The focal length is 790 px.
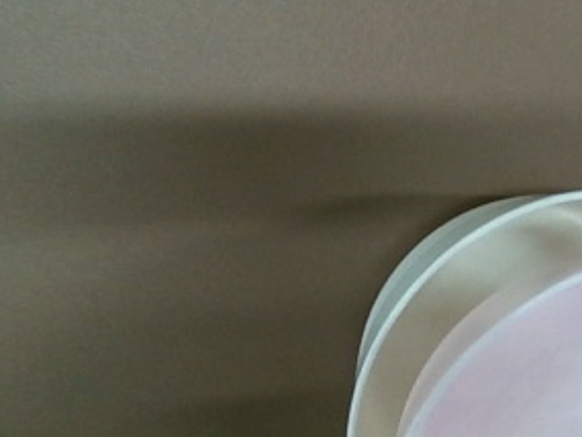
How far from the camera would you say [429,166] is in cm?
21.5

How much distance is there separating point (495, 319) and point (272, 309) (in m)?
0.089

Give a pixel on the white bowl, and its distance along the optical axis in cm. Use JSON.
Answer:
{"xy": [480, 272], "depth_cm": 21.4}

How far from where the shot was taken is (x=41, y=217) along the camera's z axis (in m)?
0.210

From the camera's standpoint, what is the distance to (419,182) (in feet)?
0.709

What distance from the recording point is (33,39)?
19.9 centimetres

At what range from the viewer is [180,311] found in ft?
0.723

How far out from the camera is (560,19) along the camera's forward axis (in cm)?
20.8

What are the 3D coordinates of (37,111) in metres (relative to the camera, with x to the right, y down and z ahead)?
(-0.059, -0.026, 0.203)

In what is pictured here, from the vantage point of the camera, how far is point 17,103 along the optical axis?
20.2 centimetres

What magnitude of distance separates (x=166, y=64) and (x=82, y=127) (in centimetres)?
2.5

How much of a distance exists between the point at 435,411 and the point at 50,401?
4.08 inches

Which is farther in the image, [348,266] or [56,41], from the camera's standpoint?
[348,266]

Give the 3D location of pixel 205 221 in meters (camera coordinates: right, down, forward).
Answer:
(-0.022, 0.001, 0.214)

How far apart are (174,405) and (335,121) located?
0.296 feet

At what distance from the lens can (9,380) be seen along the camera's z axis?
220 mm

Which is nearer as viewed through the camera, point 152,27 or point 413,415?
point 413,415
